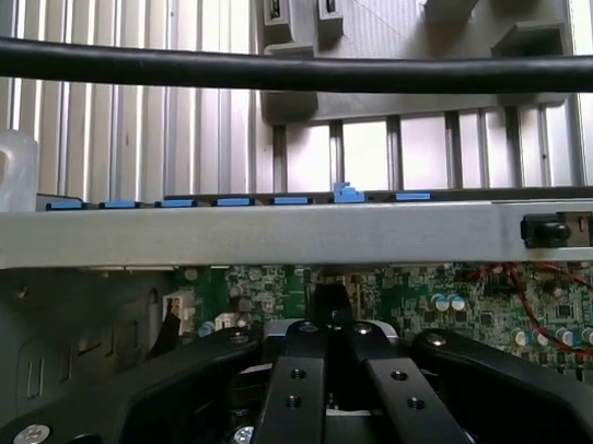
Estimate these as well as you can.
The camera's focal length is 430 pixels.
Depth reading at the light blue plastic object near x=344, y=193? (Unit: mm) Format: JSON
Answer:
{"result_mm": 157}
